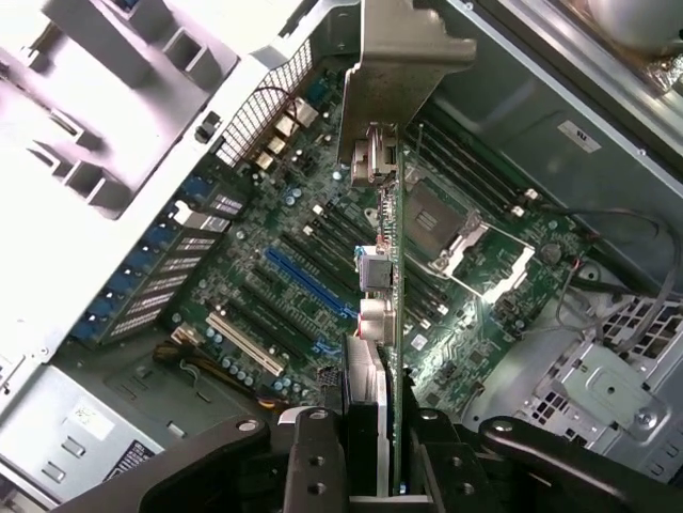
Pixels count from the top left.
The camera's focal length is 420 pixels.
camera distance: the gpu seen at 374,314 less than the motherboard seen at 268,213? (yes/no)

Yes.

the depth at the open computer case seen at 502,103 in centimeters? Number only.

32.1

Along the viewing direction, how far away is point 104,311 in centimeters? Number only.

28.2

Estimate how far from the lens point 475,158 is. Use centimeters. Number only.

39.8

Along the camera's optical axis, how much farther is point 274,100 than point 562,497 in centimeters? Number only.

24.2

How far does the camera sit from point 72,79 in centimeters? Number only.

40.5

